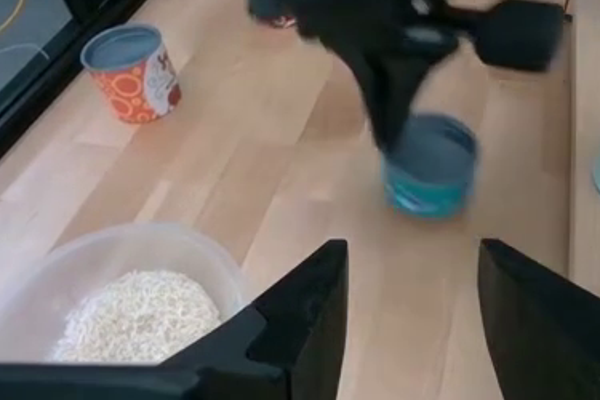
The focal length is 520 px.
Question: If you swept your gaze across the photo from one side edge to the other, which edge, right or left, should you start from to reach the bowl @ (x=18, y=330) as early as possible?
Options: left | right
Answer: left

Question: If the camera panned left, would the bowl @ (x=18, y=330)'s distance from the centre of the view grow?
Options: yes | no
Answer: no

